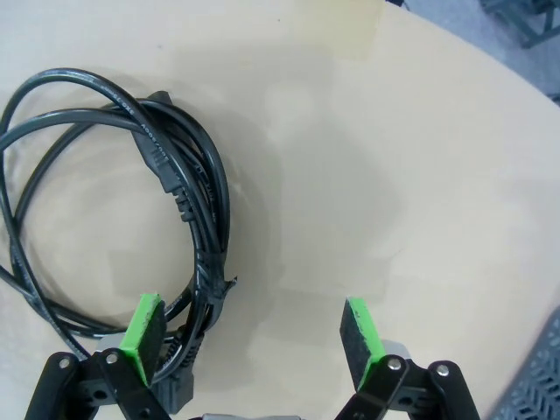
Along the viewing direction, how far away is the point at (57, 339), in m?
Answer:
0.171 meters
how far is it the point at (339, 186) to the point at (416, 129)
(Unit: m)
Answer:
0.051 meters
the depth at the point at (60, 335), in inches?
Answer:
5.7 inches
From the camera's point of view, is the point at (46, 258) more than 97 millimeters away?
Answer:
Yes
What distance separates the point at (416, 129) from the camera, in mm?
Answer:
151 millimeters
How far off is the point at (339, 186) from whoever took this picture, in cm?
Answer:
15.6 centimeters
